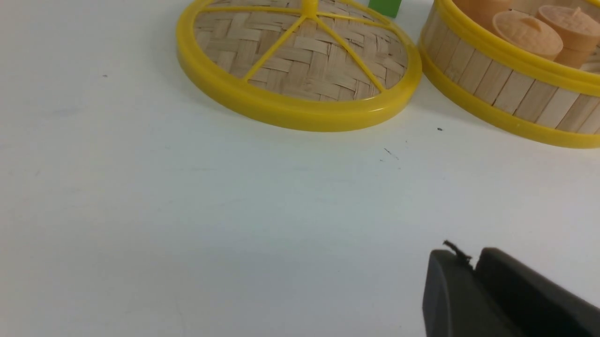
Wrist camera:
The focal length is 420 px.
> depth of the spot at pixel 162,177
[A] 26.6 cm
[B] 14.7 cm
A
> At what distance from the camera does the spot at pixel 67,175 appear?
[A] 7.1 cm
[B] 13.4 cm
[C] 3.7 cm
[D] 25.5 cm
D
> What depth would a depth sensor at the camera report for the spot at pixel 431,283?
[A] 11.1 cm
[B] 7.0 cm
[C] 27.7 cm
[D] 17.5 cm
A
> Need depth of the spot at pixel 231,222 from the camera.
[A] 95.8 cm
[B] 24.9 cm
[C] 12.7 cm
[D] 48.9 cm
B
> Depth ordering question: the spot at pixel 46,144 in front of the spot at pixel 433,141 relative to the camera?
[A] No
[B] Yes
B
> The spot at pixel 209,166 — depth?
[A] 42.2 cm
[B] 27.9 cm
B
